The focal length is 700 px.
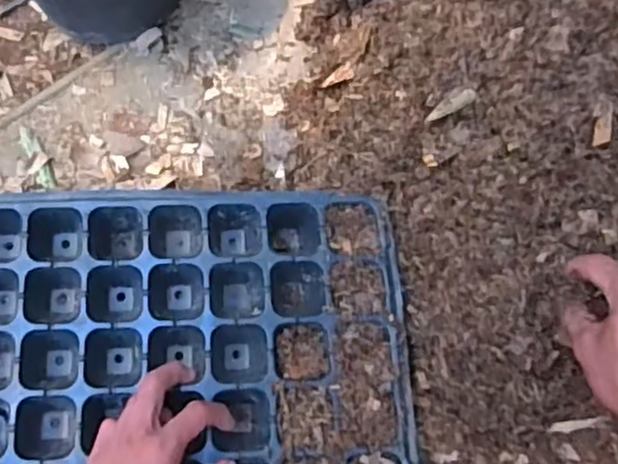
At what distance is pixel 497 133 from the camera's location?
63.3cm

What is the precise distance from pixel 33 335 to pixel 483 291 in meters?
0.381

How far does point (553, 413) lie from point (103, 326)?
37.9cm

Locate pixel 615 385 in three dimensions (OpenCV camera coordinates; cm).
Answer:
(19.3, 9.4, 48.4)

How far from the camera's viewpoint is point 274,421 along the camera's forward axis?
0.582 meters

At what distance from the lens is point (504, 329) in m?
0.612

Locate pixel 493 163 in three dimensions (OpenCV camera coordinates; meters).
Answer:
(0.158, -0.063, 0.626)

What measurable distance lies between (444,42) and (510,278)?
219mm

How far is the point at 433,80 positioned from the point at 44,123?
1.252ft

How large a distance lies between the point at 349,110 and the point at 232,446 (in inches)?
12.56

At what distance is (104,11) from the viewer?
0.637 m

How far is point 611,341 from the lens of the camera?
0.485 m

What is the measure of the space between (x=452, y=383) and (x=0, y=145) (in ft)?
1.552

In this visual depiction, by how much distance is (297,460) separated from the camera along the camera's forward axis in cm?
57.7

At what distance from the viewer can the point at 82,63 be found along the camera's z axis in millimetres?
699

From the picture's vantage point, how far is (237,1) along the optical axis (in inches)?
28.99

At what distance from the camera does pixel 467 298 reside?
62.6cm

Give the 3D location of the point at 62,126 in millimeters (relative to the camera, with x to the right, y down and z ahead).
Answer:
(-248, -107, 671)
